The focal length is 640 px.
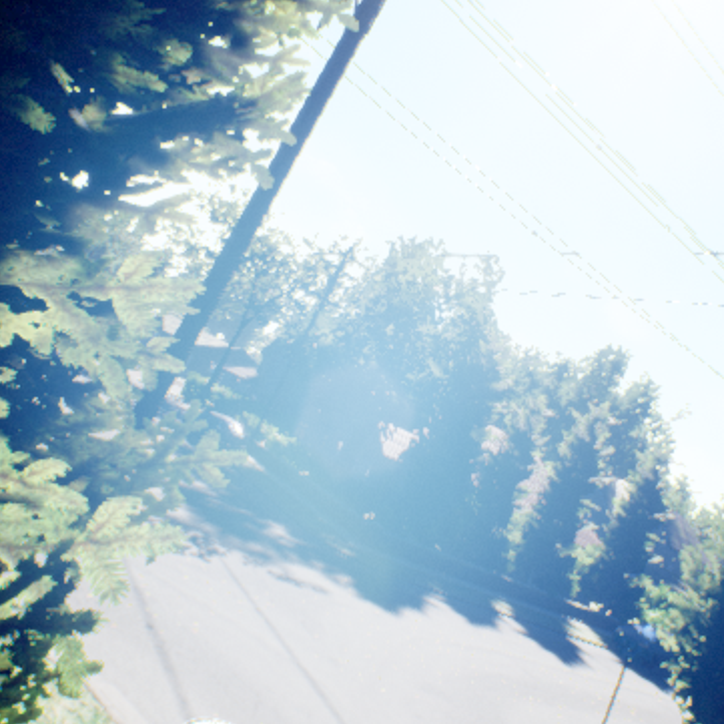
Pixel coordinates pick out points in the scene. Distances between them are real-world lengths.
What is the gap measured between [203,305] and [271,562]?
12.5 meters

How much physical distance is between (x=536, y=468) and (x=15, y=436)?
29850 millimetres

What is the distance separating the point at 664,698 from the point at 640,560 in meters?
12.9

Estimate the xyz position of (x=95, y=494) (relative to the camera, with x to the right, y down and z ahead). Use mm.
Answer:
(-1391, 692, 3642)

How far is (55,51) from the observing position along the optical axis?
3009mm

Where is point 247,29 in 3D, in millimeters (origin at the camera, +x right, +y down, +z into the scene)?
(-702, -2109, 4023)

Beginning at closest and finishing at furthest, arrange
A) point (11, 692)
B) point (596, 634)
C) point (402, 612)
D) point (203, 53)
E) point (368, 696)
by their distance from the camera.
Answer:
point (11, 692), point (203, 53), point (368, 696), point (402, 612), point (596, 634)

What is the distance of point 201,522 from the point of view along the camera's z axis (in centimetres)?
1836

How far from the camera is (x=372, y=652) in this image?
556 inches

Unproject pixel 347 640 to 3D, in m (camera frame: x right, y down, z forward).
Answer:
(-0.20, 5.90, 14.19)

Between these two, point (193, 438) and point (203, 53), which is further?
point (193, 438)

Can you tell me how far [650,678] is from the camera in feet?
86.6

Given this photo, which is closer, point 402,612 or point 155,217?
point 155,217

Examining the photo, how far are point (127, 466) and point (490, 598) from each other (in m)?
26.0

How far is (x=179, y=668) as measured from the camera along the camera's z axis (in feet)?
32.1

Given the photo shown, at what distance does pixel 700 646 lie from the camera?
11.4 metres

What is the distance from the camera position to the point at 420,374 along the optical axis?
112ft

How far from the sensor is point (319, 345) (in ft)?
107

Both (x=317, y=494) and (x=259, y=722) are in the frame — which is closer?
(x=259, y=722)

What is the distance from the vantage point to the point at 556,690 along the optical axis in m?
17.9

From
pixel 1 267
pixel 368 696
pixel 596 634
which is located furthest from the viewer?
pixel 596 634

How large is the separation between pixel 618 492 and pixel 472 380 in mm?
46820

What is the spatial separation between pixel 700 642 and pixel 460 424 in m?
17.2
